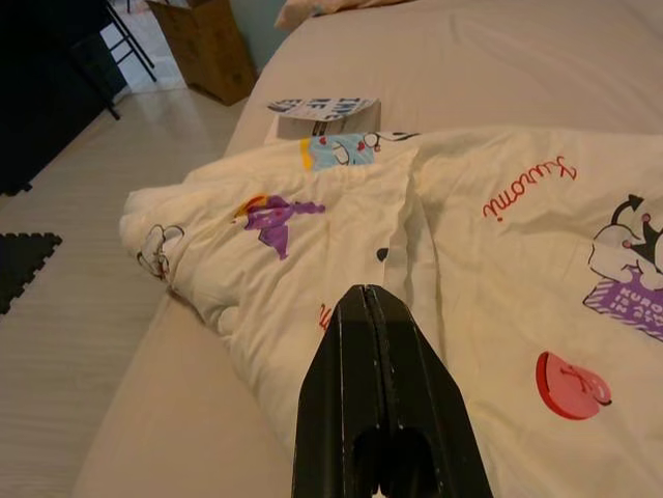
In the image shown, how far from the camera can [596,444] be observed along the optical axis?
0.345 metres

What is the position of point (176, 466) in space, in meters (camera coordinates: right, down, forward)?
(-0.163, 0.229, 0.443)

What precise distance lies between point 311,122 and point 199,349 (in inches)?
17.34

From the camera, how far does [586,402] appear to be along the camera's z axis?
0.371 m

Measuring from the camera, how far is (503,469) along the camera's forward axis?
0.336 meters

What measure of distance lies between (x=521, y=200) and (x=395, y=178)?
0.173 metres

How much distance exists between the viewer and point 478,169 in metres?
0.578

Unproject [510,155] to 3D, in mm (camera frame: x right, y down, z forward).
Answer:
(242, -126, 580)

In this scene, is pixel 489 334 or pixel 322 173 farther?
pixel 322 173

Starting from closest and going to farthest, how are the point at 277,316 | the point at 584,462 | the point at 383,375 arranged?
the point at 383,375 < the point at 584,462 < the point at 277,316

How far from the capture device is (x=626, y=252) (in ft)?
1.611

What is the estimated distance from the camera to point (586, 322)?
432mm

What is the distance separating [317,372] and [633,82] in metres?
0.970

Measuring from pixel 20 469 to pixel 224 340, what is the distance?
0.761m

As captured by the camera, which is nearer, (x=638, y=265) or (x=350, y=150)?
(x=638, y=265)

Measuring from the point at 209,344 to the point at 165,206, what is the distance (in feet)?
0.624

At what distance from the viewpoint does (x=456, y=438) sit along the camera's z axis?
0.069m

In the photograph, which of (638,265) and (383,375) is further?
(638,265)

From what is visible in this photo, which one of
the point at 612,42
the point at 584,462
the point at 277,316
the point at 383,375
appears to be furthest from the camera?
the point at 612,42

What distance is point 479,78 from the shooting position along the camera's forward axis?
0.860 meters

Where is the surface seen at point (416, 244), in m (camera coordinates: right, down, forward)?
(0.099, -0.003, 0.499)

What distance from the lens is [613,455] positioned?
1.110 ft

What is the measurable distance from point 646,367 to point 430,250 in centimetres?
23.3
